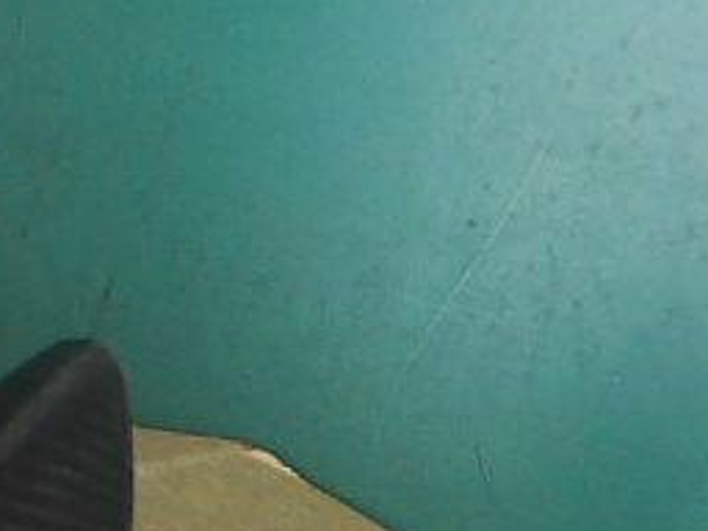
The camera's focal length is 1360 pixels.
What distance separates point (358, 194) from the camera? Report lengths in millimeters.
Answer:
I'd say 331 millimeters.
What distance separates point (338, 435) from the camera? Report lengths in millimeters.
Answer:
I'd say 328 millimeters.
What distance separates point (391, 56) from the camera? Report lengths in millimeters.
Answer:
I'd say 331 millimeters.
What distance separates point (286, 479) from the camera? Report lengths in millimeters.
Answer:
I'd say 325 millimeters.
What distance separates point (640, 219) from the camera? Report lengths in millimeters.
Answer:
I'd say 315 millimeters.
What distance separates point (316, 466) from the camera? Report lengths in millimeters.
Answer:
I'd say 329 millimeters.
